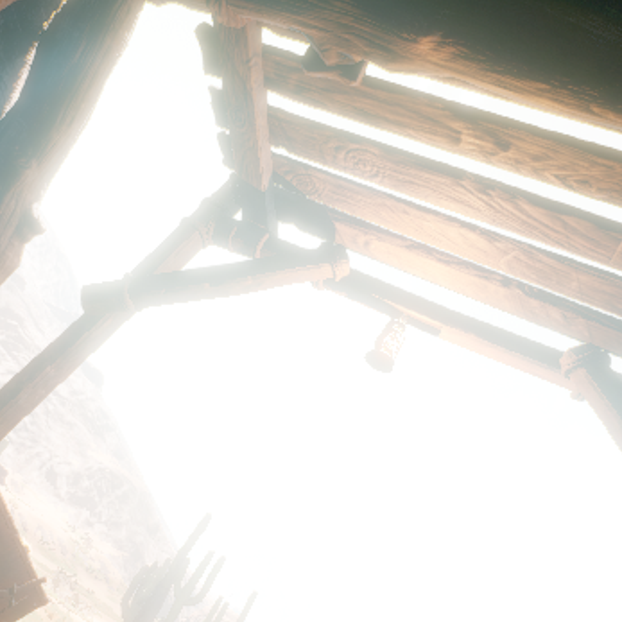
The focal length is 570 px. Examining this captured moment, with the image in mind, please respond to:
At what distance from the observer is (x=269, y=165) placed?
15.5ft

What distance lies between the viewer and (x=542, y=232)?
3.91 meters

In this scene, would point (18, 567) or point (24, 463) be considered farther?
point (24, 463)

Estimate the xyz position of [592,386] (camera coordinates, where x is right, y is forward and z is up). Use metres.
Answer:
(1.96, 4.06, -0.54)

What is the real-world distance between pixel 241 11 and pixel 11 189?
1.55 metres

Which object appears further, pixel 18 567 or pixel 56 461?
pixel 56 461

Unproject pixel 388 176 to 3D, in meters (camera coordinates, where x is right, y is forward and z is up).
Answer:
(0.54, 4.22, 0.95)

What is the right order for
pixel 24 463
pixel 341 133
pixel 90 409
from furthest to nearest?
pixel 90 409 > pixel 24 463 > pixel 341 133

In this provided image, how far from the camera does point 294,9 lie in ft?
9.80

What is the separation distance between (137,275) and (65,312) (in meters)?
77.1

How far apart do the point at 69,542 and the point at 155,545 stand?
944 inches

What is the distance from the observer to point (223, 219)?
531 cm

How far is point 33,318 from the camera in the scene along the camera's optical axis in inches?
2509

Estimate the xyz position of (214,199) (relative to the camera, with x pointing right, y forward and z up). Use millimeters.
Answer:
(-906, 5380, 1009)

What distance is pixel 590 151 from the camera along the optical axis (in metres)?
3.36

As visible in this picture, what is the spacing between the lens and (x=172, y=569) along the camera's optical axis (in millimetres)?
22376

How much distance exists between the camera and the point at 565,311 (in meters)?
4.31

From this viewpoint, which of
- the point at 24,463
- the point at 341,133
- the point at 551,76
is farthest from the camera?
the point at 24,463

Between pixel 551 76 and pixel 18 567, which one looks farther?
pixel 18 567

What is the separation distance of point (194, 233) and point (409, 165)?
208cm

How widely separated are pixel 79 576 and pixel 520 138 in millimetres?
34694

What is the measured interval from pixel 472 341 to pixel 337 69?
2351 millimetres

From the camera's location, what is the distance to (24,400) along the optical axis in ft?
13.9
